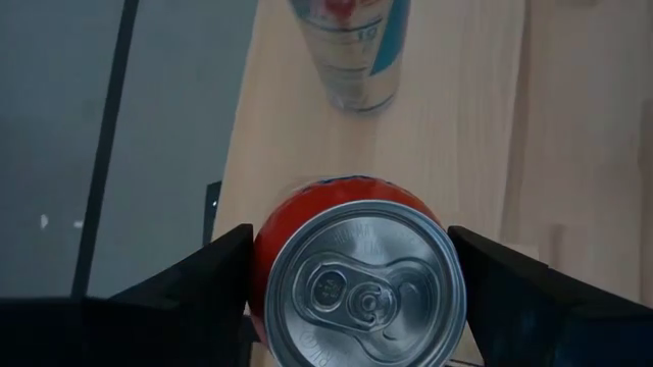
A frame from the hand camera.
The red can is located 1 in from the end effector's fingertips.
